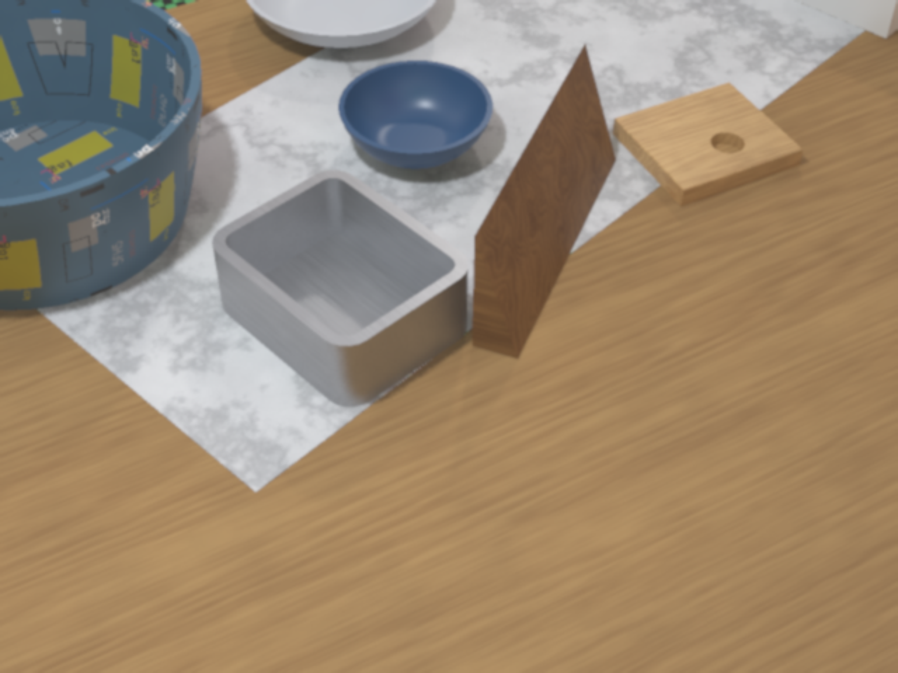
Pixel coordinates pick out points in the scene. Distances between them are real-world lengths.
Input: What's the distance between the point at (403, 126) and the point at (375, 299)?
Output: 13.2 cm
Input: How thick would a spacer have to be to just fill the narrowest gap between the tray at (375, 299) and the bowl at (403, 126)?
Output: 3.8 cm
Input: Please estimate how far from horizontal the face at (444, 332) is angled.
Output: 90°
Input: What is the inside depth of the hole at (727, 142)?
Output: 0.8 cm
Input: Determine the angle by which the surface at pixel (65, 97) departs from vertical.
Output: 15°
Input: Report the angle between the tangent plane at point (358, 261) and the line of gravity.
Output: 90°
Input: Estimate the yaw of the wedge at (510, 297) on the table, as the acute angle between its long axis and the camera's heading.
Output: 21°
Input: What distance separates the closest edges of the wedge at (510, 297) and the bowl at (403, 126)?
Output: 4.0 cm
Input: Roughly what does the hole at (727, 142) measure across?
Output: 1.8 cm
